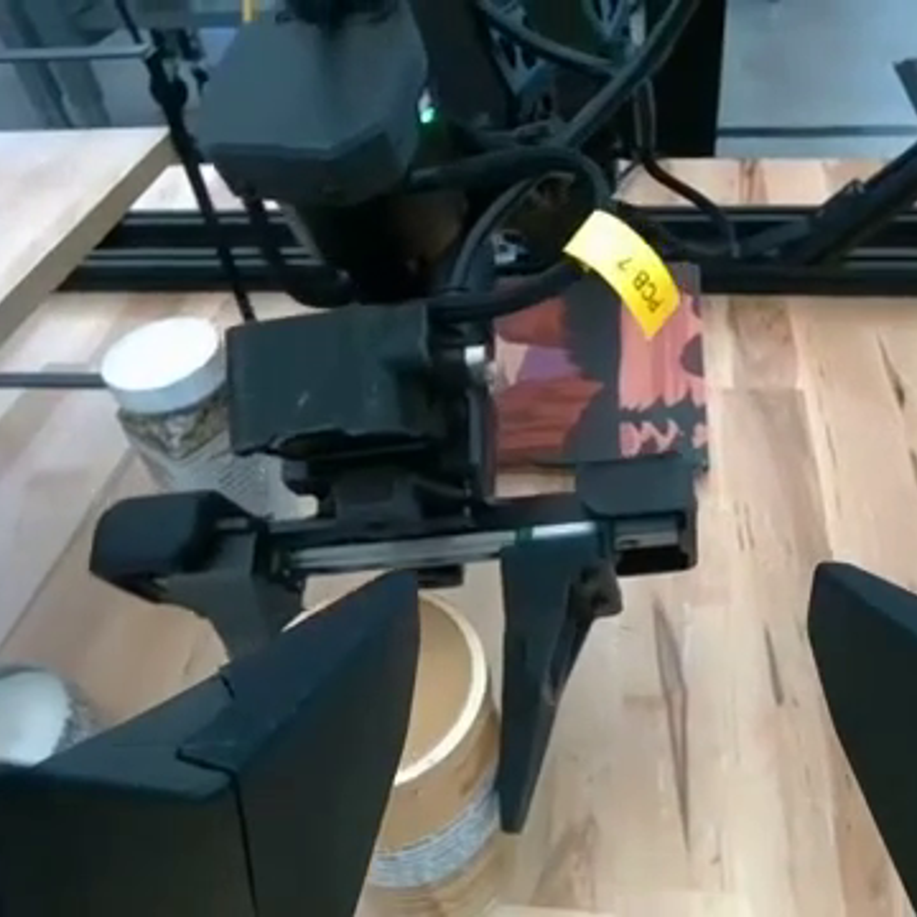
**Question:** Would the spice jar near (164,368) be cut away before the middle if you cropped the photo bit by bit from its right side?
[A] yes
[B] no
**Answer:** [B]

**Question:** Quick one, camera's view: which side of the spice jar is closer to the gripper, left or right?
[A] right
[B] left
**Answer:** [A]

